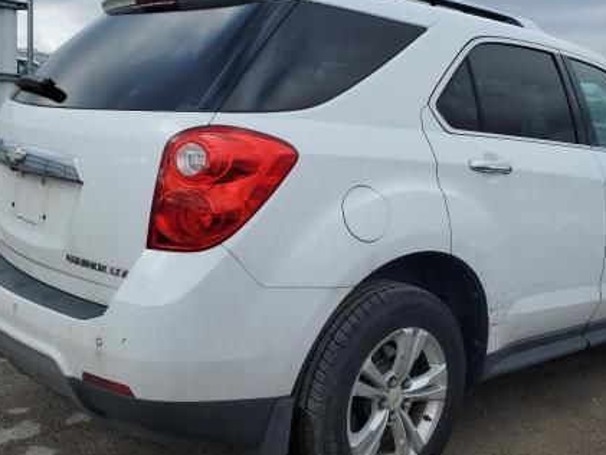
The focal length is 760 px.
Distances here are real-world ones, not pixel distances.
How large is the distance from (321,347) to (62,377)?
2.60ft

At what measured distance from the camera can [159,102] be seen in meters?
2.39

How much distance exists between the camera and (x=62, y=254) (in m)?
2.50

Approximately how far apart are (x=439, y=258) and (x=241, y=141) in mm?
937

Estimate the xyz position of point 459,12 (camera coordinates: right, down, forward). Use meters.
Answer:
(0.66, -0.91, 3.14)

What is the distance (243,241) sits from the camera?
7.19 ft

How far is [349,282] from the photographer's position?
7.86 ft

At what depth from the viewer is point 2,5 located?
7205mm

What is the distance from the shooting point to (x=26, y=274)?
2.71m

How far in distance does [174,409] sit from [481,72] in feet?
5.87

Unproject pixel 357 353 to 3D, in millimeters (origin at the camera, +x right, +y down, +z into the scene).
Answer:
(177, 405, 2432)

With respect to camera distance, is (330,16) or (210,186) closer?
(210,186)

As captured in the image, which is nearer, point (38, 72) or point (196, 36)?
point (196, 36)

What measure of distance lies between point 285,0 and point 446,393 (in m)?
1.52

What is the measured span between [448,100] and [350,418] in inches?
48.5

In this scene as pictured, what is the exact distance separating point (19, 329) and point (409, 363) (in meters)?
1.31

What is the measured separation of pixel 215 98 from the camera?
2306 mm

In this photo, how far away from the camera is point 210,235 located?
217 cm

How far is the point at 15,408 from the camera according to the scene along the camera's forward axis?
141 inches

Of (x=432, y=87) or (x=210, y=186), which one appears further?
(x=432, y=87)

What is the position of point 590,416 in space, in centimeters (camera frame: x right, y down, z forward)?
(141, 93, 363)
